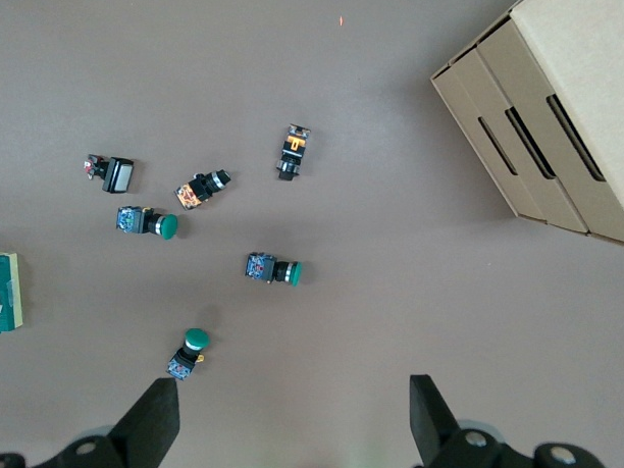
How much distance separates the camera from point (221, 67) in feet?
1.833

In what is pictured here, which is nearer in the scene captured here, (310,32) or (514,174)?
(514,174)

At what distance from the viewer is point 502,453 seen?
0.098 metres

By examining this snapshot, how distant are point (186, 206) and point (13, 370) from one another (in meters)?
0.419

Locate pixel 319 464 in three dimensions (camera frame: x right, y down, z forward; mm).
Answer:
(13, 397, 670)

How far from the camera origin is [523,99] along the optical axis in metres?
0.365

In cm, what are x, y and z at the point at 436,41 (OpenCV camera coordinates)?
(17.3, -26.7, 54.3)

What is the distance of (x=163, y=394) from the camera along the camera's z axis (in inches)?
5.34

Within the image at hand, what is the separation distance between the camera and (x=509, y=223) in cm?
58.4

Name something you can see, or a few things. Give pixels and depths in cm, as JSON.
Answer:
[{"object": "green-capped push button", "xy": [189, 354], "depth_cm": 61.0}]

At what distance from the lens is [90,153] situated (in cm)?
58.6

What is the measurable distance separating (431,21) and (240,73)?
0.901ft

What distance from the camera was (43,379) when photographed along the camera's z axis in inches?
25.86

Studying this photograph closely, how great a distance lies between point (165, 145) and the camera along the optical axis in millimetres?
581

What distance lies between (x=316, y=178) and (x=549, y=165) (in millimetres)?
299

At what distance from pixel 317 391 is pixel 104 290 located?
1.238 feet

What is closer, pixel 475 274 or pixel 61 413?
pixel 475 274
